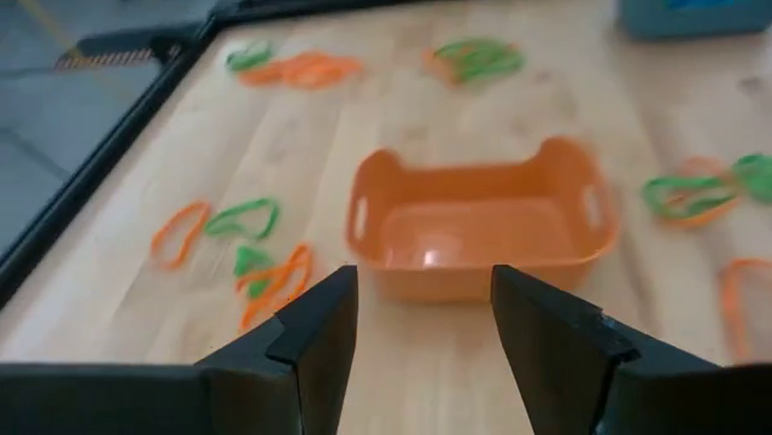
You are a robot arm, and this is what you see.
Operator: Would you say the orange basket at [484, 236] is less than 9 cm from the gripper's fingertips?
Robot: No.
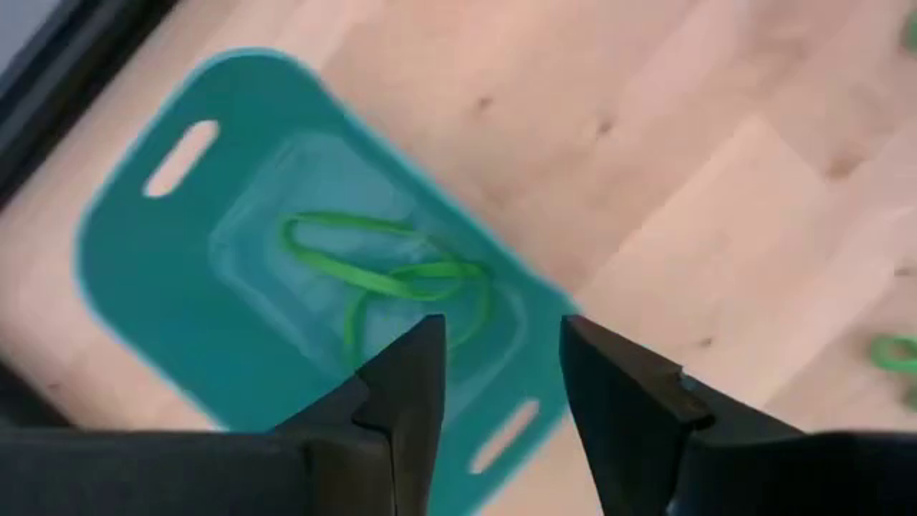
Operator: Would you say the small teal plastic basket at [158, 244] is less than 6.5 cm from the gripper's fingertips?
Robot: No.
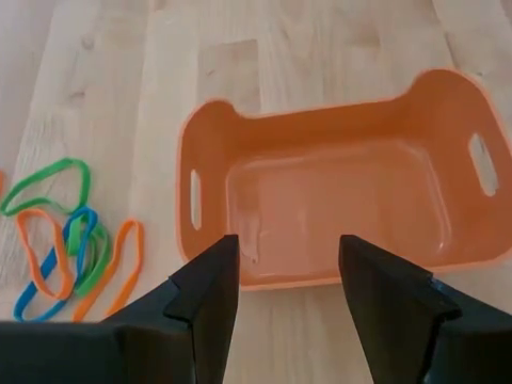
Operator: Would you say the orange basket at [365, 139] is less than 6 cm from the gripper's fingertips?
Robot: No.
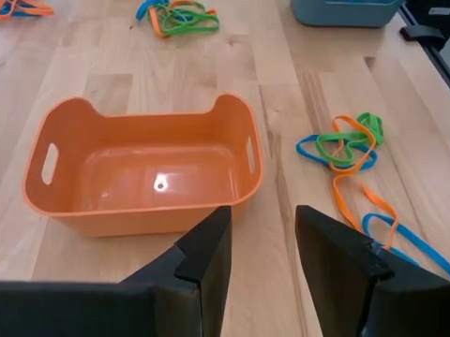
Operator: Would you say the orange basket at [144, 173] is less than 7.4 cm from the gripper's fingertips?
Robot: No.
